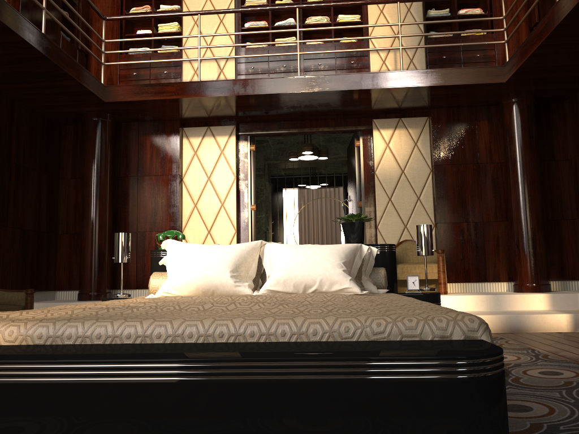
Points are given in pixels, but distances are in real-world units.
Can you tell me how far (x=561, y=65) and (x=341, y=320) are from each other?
4.07 m

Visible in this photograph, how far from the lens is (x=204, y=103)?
4992mm

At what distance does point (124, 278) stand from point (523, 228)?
159 inches

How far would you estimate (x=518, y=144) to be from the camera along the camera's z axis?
4814mm

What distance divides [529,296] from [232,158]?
3231mm

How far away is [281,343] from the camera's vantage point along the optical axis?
1.12 m

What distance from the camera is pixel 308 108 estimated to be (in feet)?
17.1

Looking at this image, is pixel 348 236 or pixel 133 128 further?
pixel 133 128

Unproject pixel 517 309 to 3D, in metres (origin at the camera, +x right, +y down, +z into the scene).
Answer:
(1.99, 0.81, 4.36)

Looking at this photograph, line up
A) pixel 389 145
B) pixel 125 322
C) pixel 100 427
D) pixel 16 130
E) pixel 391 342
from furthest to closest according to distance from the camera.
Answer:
1. pixel 389 145
2. pixel 16 130
3. pixel 125 322
4. pixel 391 342
5. pixel 100 427

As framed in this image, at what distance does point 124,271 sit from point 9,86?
2088mm

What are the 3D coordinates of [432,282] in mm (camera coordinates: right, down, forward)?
(1419, 655, 4984)

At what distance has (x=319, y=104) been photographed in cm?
510

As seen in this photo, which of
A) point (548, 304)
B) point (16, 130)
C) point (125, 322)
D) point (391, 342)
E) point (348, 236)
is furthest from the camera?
point (16, 130)

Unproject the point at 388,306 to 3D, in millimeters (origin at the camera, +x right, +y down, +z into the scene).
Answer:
(293, 264, 1487)

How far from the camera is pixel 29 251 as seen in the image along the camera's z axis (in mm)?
4923

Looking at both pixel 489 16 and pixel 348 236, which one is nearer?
pixel 348 236

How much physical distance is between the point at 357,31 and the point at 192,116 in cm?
223

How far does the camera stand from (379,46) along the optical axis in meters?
5.50

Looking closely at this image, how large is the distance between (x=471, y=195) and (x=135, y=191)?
3.54 metres

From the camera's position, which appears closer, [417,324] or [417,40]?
[417,324]

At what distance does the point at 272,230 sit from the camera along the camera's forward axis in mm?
7298

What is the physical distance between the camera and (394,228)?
17.3 ft
